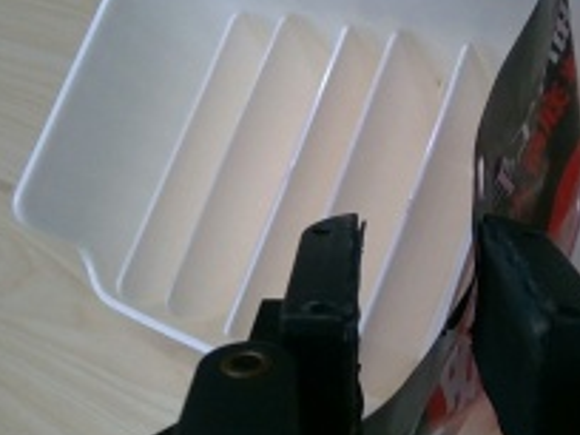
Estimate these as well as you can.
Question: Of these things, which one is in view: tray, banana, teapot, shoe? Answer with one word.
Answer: Tray

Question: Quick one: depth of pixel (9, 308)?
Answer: approx. 0.369 metres

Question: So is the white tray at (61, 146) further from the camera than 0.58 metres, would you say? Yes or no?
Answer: no

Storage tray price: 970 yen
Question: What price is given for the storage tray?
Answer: The storage tray is priced at 970 yen.

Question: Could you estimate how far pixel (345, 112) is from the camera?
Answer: approx. 0.234 metres

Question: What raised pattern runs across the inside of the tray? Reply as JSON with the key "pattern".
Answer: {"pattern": "parallel ridges"}

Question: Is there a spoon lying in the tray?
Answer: No, there isn't.

